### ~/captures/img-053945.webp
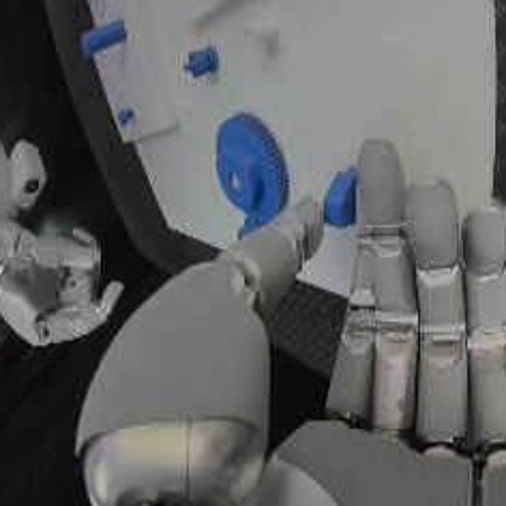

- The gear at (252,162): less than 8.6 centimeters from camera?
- No
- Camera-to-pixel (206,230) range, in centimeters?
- Estimated at 31.0 centimeters.
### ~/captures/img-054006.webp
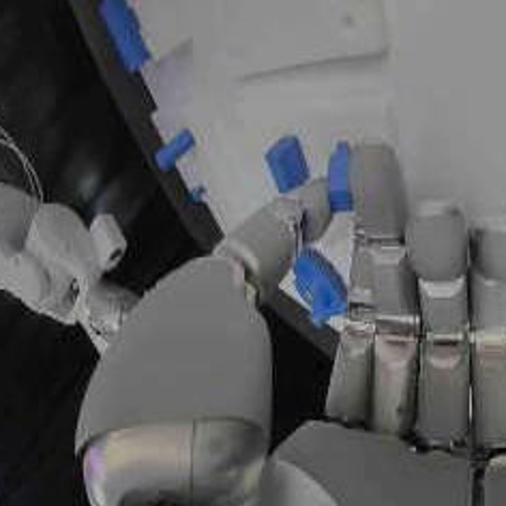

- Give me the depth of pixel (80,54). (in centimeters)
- About 55.5 centimeters from the camera.
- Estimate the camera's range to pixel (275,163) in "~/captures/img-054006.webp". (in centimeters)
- It's about 14.9 centimeters away.
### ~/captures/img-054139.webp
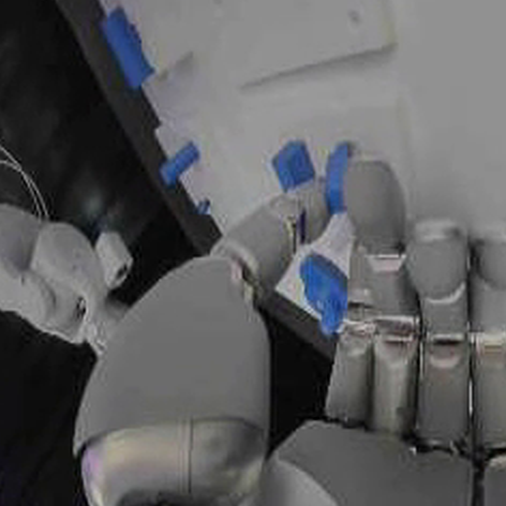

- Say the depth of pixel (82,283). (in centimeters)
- The camera is 33.1 centimeters from pixel (82,283).
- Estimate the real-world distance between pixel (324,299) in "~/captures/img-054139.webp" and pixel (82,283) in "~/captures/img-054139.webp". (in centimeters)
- Estimated: 28.5 centimeters.
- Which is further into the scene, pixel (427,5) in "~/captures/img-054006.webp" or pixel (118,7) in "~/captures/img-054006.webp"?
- That's pixel (118,7) in "~/captures/img-054006.webp".
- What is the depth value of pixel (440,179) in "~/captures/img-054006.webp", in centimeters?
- Its depth is about 9.9 centimeters.
